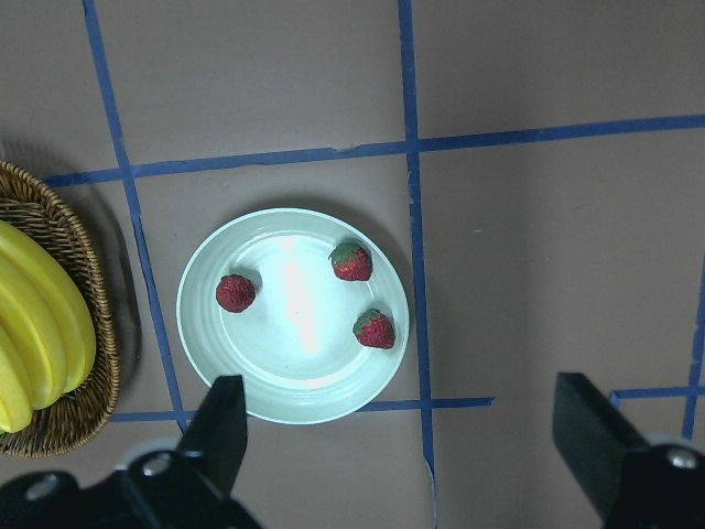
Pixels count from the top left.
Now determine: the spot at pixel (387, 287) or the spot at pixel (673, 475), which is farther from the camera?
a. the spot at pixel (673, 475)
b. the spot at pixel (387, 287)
b.

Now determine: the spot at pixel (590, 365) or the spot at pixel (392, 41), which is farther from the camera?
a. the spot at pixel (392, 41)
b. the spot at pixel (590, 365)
b.

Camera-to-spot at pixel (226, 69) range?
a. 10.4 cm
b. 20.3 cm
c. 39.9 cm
c.

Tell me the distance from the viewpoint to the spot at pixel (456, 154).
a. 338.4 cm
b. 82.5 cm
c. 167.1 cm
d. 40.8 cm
d.

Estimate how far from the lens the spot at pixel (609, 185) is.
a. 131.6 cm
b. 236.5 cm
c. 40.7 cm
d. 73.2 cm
c.

